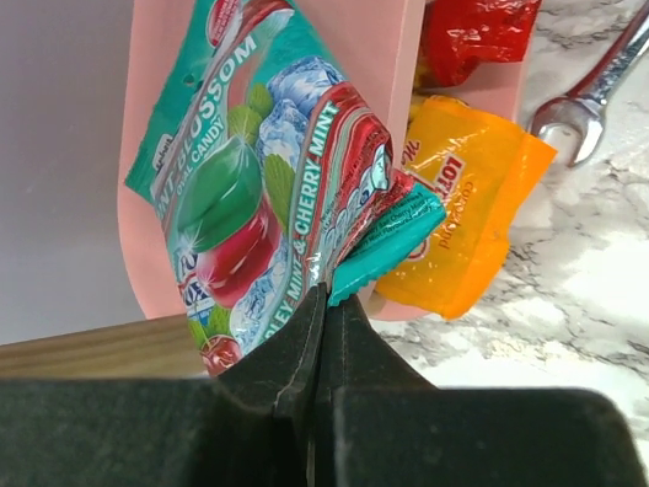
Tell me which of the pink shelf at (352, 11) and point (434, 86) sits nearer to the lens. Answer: the pink shelf at (352, 11)
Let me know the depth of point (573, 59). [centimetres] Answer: 31.6 centimetres
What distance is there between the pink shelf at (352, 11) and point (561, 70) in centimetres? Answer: 20.1 centimetres
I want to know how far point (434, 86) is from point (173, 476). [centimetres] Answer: 31.1 centimetres
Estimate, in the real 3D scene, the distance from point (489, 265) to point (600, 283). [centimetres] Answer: 8.1 centimetres
